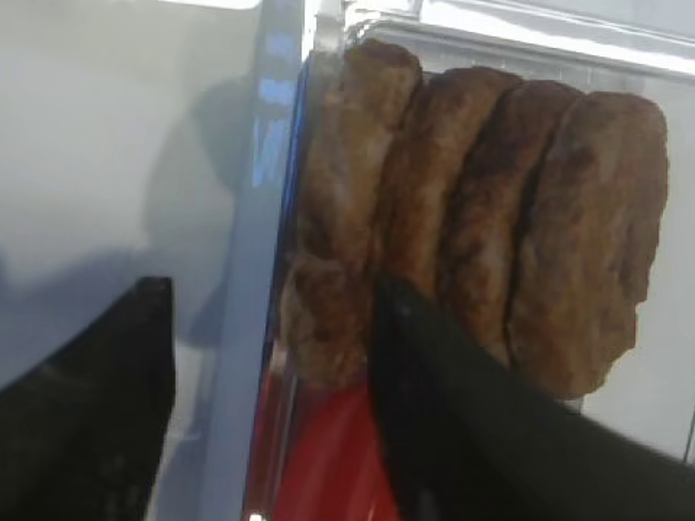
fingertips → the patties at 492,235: 7.7 cm.
